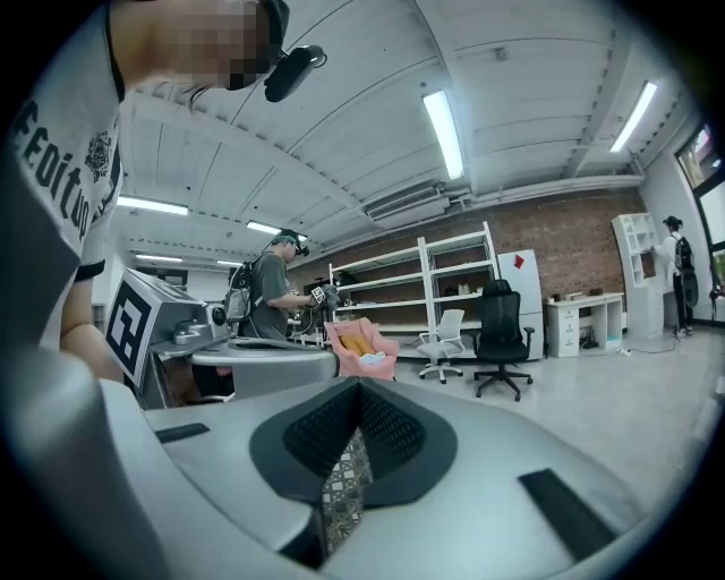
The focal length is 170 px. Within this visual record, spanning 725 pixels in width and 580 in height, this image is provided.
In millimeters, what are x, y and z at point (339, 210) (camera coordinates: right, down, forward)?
(-383, -1259, 2636)

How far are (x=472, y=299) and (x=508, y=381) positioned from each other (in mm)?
1256

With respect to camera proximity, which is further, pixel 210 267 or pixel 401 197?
pixel 210 267

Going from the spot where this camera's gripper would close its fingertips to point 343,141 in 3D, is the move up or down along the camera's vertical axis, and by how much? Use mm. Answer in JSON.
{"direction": "up", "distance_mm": 1512}

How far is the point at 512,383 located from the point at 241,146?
3.074 meters

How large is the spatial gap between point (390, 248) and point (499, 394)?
2.608m

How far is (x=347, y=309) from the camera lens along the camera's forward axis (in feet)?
9.520

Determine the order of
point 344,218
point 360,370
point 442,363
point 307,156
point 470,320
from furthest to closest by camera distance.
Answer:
point 344,218 > point 470,320 > point 442,363 > point 307,156 > point 360,370

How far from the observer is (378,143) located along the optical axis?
1463 millimetres

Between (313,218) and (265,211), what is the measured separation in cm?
78.8

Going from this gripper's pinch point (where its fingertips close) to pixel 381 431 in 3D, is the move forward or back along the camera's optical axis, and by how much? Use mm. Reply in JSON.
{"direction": "back", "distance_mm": 27}

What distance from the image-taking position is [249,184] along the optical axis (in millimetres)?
1703

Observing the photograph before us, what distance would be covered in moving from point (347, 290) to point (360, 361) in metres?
1.891

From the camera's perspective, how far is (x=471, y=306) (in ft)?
7.036

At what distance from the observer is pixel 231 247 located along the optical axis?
3255 mm

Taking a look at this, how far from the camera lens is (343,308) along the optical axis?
294.9cm

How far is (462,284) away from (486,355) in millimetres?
1074

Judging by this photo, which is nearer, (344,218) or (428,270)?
(428,270)

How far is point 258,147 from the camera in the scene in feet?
3.898

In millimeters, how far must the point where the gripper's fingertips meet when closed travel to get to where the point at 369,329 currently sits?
1846

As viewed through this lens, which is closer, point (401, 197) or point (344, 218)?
point (401, 197)

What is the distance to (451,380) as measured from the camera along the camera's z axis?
61.55 inches

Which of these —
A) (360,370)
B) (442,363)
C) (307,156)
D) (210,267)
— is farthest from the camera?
(210,267)

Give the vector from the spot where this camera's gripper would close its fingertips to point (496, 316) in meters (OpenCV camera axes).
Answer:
(1.327, 0.234, 1.325)

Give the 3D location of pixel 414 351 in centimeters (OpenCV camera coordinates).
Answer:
(74.0, 93.0, 234.4)

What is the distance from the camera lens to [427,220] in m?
2.607

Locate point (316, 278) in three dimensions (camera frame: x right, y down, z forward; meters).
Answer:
(-1.119, -0.229, 4.067)
